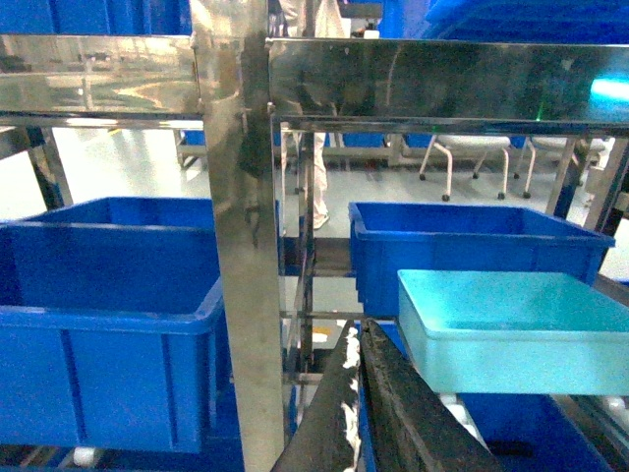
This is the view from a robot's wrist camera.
Check: the spot at column 232, row 112 nearer than 300 millimeters to camera? Answer yes or no. -> yes
What's the camera's distance to the spot at column 507, row 29? -> Estimated at 224 millimeters.
How much greater is the camera distance to the spot at column 566, row 282 than to the spot at column 229, row 265? -> Approximately 467 millimeters.
Tell me the distance from the camera to the spot at column 237, row 362. -> It's 291 millimeters away.
